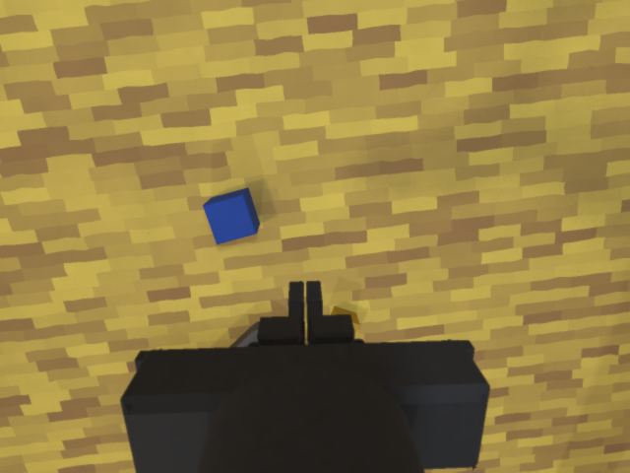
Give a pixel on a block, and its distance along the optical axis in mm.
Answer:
[231, 216], 287 mm

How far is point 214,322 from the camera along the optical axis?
345mm

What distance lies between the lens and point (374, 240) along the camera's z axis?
33.0 centimetres

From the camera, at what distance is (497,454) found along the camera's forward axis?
39.9 centimetres

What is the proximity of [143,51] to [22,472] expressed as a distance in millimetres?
402

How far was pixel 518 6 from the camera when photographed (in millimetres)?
284

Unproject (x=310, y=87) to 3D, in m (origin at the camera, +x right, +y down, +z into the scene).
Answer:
(-0.003, -0.110, 0.294)

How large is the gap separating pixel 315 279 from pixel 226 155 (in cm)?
12.4

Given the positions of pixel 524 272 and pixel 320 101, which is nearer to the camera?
pixel 320 101

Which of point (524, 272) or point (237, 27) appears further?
point (524, 272)

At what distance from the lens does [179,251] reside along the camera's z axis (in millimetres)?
325

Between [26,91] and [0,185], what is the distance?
0.248 feet

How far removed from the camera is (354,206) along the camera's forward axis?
1.053 ft

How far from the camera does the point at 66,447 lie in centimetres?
37.5

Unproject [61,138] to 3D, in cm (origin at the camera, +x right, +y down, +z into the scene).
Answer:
(-18.9, -7.3, 29.7)

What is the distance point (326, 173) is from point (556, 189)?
0.618 feet

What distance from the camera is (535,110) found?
1.002 ft
